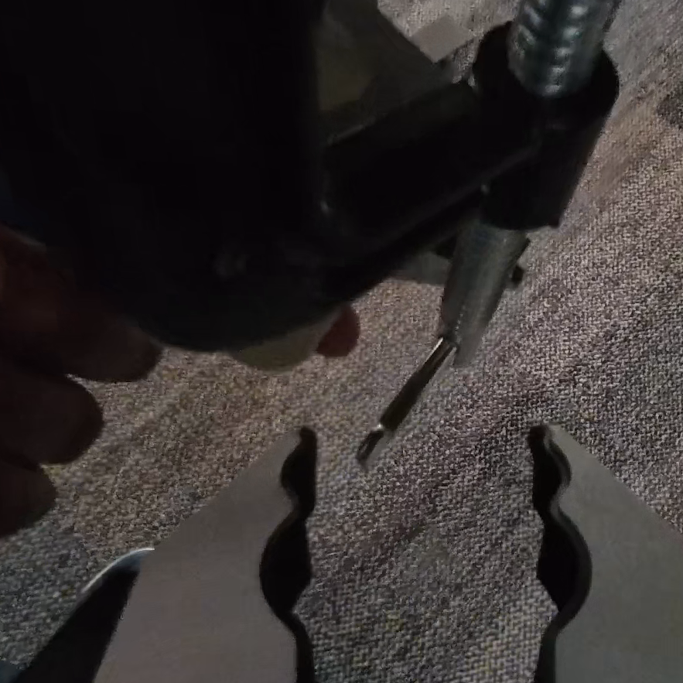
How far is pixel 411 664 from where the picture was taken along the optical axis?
0.587 meters

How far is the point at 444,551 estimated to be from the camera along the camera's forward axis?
0.652 metres

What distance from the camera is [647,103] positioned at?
1026 millimetres

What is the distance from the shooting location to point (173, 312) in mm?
81

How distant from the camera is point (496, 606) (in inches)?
24.24

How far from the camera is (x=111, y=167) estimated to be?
0.067 m

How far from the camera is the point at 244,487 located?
113mm

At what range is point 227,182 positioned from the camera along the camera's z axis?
0.071 meters

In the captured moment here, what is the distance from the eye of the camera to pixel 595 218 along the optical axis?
90.6cm
